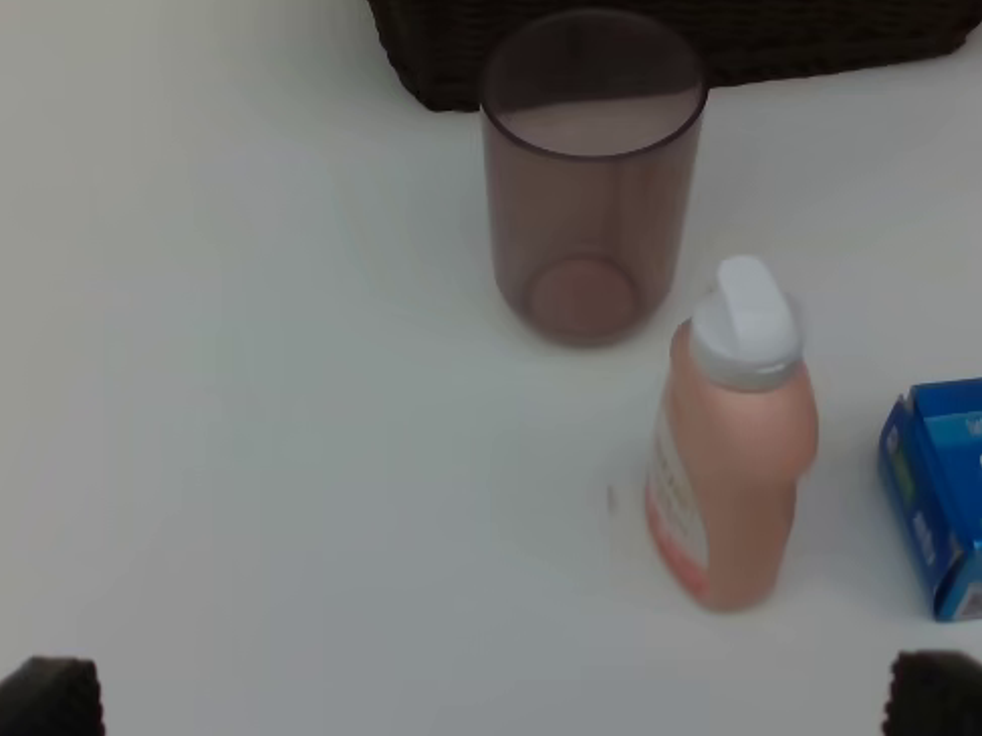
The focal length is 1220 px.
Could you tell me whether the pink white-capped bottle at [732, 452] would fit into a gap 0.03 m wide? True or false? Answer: false
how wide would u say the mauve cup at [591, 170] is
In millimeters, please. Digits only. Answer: 67
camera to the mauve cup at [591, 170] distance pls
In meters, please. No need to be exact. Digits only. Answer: 0.36
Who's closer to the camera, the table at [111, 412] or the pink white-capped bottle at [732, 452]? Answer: pink white-capped bottle
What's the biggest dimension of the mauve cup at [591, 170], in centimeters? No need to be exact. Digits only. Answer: 12
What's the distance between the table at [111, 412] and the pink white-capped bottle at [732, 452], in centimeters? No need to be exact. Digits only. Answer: 23
